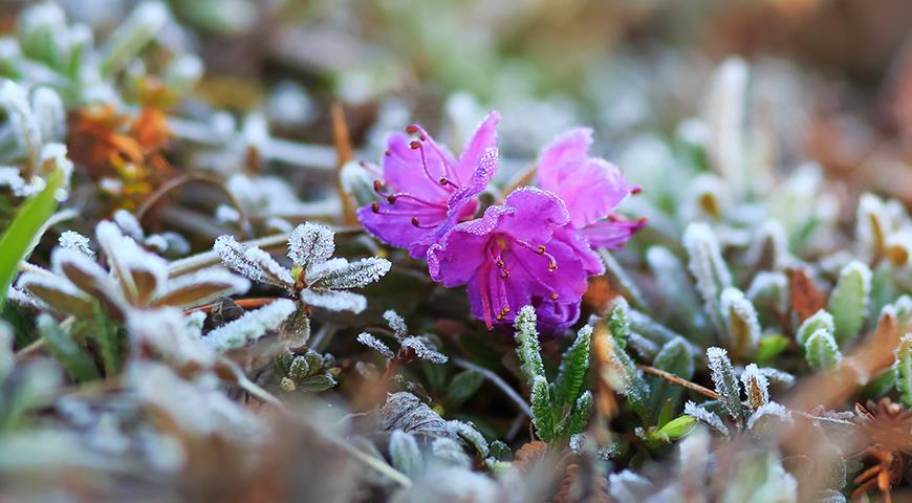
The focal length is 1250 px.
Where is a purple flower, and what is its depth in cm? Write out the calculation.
Pixel: (514, 260)
Endpoints: (428, 252), (585, 270)
Size in pixels = sqrt((585 - 428)^2 + (270 - 252)^2) = 158 px
Actual size ≈ 1.8 cm
Depth = focal length * actual size / size in pixels = 1250 * 1.8 / 158 = 14.2 cm
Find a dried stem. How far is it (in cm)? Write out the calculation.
Pixel: (679, 380)
Endpoints: (637, 365), (718, 396)
Size in pixels = sqrt((718 - 637)^2 + (396 - 365)^2) = 87 px
Actual size ≈ 1.0 cm
Depth = focal length * actual size / size in pixels = 1250 * 1.0 / 87 = 14.4 cm
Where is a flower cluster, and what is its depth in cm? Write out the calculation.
Pixel: (505, 230)
Endpoints: (377, 194), (619, 246)
Size in pixels = sqrt((619 - 377)^2 + (246 - 194)^2) = 248 px
Actual size ≈ 2.8 cm
Depth = focal length * actual size / size in pixels = 1250 * 2.8 / 248 = 14.1 cm
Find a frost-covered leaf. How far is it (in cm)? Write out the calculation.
Pixel: (707, 267)
Endpoints: (696, 222), (721, 331)
Size in pixels = sqrt((721 - 696)^2 + (331 - 222)^2) = 112 px
Actual size ≈ 1.4 cm
Depth = focal length * actual size / size in pixels = 1250 * 1.4 / 112 = 15.6 cm
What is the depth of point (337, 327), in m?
0.149
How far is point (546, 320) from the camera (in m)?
0.143
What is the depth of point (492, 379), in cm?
15.0
